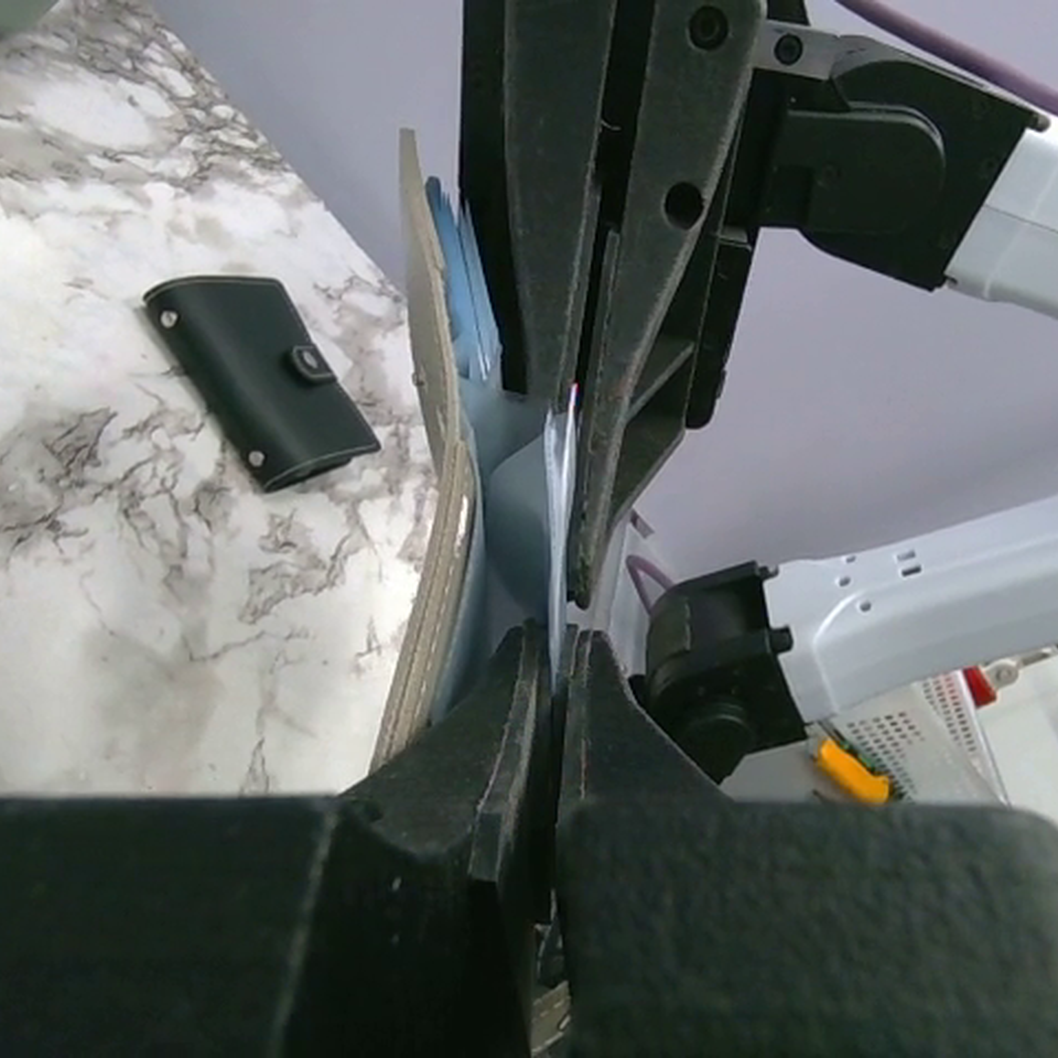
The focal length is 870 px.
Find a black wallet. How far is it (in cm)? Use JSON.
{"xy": [232, 329], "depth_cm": 40.2}
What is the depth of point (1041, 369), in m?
0.63
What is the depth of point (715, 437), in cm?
68.7
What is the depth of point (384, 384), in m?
0.53
